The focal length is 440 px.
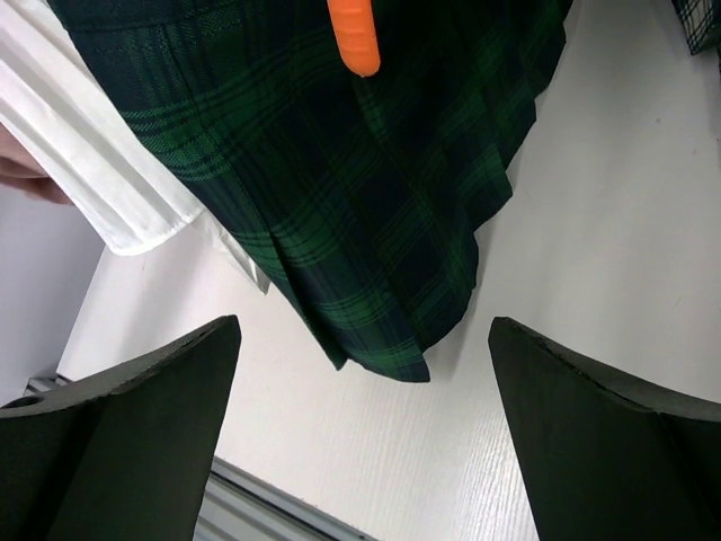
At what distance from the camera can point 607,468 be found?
0.270 ft

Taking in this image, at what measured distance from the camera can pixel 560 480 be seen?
0.336 ft

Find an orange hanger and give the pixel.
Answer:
(355, 34)

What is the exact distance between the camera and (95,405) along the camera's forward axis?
0.242 feet

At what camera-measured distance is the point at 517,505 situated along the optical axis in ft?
1.102

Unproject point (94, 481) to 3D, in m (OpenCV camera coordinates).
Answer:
(-0.043, 0.032, 0.074)

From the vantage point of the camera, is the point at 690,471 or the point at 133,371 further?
the point at 133,371

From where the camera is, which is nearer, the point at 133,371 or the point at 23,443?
the point at 23,443

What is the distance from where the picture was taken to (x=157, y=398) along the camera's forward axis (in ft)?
0.308

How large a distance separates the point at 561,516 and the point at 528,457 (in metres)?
0.019

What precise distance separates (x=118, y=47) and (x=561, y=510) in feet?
0.504

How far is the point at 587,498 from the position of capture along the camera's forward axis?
3.57 inches

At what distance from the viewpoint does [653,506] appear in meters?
0.070

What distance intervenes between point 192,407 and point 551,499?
0.298 feet

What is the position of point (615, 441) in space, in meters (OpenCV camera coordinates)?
(0.046, 0.028, 0.079)

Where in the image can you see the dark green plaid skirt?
(338, 192)

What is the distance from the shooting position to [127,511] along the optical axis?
85 millimetres
